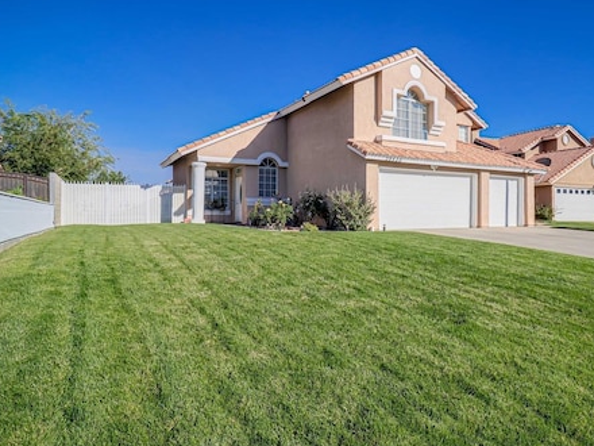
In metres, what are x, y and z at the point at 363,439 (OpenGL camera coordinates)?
(0.52, -1.62, -3.17)

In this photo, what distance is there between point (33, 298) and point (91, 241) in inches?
224

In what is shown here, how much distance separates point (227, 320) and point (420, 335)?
235 cm

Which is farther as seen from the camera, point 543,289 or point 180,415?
point 543,289

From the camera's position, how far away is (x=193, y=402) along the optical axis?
3617mm

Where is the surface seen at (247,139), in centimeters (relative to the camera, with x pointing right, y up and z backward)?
(-240, 421, -2102)

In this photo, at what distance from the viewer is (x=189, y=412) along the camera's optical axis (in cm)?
348

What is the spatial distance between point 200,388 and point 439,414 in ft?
6.75

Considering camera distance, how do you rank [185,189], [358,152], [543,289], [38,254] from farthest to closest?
1. [185,189]
2. [358,152]
3. [38,254]
4. [543,289]

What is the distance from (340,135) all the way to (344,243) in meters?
8.27

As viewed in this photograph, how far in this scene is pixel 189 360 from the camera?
431 cm

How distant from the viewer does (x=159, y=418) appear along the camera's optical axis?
342 centimetres

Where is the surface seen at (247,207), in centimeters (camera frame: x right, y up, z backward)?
(-232, 80, -2067)

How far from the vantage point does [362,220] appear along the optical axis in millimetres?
15182

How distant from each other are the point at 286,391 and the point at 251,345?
0.97 metres

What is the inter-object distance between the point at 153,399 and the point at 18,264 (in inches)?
215

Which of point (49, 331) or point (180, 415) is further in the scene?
point (49, 331)

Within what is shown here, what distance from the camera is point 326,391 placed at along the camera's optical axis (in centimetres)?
377

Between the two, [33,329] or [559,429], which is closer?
[559,429]

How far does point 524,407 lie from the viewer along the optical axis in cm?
352

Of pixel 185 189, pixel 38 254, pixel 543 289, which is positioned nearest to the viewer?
pixel 543 289

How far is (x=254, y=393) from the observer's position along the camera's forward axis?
12.3 feet

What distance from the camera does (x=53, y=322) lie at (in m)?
5.08
